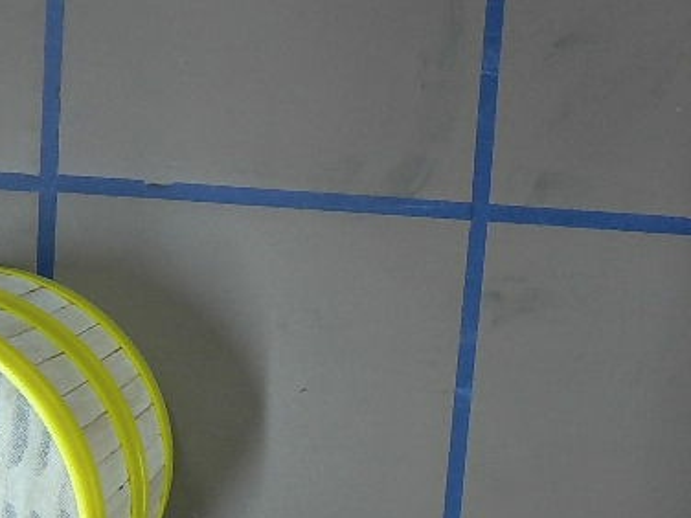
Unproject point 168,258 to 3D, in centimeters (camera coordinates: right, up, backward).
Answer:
(-10.1, 0.0, -48.9)

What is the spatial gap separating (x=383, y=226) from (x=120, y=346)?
6.32 inches

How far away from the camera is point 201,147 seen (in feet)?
1.585

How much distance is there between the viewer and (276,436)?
0.494 metres

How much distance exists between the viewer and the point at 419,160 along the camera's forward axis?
1.564 feet

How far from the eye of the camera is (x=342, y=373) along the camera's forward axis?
0.489 metres

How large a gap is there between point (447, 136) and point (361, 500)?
8.52 inches

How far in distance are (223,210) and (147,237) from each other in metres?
0.046

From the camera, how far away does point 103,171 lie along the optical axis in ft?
1.598

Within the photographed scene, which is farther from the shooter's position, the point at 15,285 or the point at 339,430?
the point at 339,430

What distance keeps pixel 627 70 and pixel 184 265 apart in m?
0.271

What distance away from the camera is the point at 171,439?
49.2 centimetres

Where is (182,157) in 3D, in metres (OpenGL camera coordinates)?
(-0.091, 0.057, -0.484)

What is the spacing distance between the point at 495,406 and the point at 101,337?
0.223 meters

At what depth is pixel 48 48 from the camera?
0.483m

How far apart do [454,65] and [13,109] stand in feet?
0.814

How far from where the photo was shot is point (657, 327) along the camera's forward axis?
1.564ft

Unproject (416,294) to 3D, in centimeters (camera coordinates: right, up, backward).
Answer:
(4.0, -2.0, -48.3)

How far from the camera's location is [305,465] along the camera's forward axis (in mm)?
494
